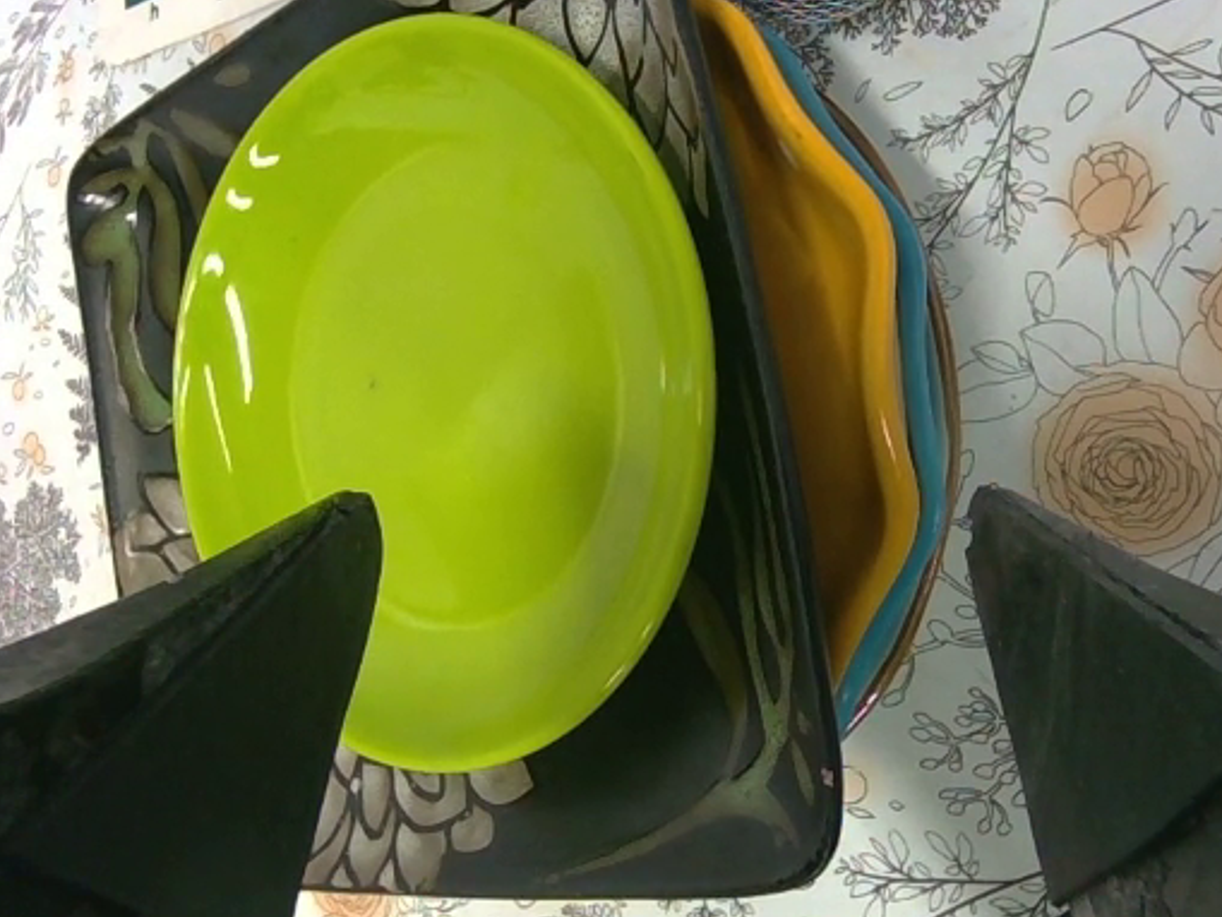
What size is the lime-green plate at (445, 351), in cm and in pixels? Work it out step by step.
Real size ≈ 14.4 cm
Opposite edges: (444, 15), (444, 769)
Apparent size = 769 − 15 = 754 px
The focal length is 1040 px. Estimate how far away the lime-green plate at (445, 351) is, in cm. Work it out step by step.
Depth = focal length × real size / apparent size = 1040 × 14.4 / 754 = 19.9 cm
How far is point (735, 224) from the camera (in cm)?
16.9
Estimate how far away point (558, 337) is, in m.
0.196
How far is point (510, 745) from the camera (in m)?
0.191
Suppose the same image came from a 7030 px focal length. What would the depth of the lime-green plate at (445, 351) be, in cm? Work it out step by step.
Depth = focal length × real size / apparent size = 7030 × 14.4 / 754 = 134.3 cm
